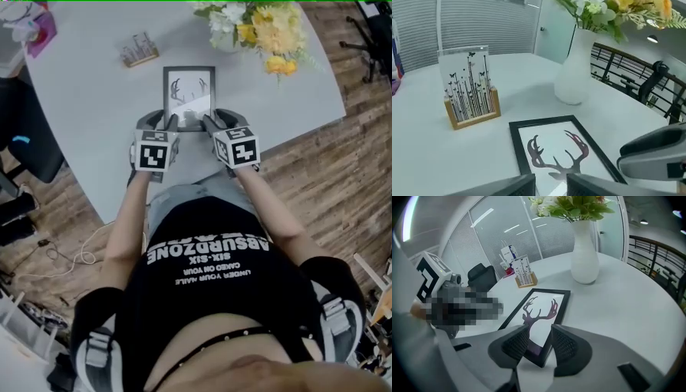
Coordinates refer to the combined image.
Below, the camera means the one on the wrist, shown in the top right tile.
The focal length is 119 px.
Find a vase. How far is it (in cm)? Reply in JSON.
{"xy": [574, 77], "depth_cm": 29.6}
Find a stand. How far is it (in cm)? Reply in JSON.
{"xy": [470, 96], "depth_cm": 20.2}
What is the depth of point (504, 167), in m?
0.17
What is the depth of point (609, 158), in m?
0.21
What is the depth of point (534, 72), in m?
0.53
